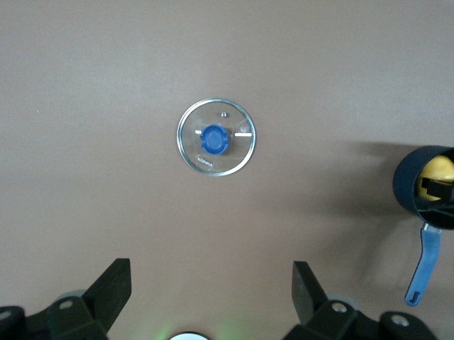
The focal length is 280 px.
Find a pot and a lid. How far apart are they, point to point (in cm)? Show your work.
Pot: pixel (406, 185), depth ≈ 56.1 cm
Lid: pixel (216, 137), depth ≈ 55.9 cm
Difference across the image ≈ 40.3 cm
Depth difference = 56.1 − 55.9 = 0.2 cm
Straight-line distance = √(difference across the image² + depth difference²) = √(40.3² + 0.2²) = 40.3 cm
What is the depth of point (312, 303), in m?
0.116
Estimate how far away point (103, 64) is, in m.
0.590
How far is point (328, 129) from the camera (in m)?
0.603
